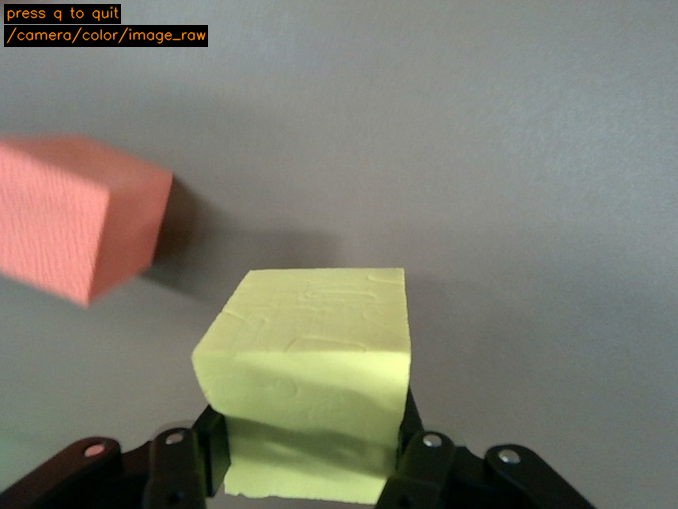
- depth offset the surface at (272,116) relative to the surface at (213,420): 9.2cm
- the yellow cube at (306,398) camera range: 12.2cm
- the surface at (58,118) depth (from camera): 22.9cm
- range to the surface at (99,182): 17.8cm
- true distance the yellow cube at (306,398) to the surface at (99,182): 13.4cm
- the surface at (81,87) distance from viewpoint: 22.3cm
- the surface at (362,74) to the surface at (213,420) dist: 17.4cm
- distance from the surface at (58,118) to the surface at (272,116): 12.3cm
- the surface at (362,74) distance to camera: 20.9cm
